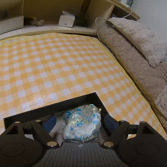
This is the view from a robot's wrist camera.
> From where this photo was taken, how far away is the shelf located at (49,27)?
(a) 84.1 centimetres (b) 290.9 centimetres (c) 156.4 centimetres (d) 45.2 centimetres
(d) 45.2 centimetres
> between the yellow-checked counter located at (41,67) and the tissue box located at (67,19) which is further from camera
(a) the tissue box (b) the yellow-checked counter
(a) the tissue box
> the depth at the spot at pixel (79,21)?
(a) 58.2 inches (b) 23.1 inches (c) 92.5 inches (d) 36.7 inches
(b) 23.1 inches
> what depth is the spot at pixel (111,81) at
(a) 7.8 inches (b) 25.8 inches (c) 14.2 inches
(c) 14.2 inches
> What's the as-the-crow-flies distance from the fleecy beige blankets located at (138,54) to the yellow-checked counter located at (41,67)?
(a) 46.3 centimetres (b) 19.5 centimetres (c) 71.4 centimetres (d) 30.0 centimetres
(a) 46.3 centimetres
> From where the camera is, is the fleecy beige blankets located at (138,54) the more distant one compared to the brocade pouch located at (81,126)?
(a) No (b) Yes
(b) Yes
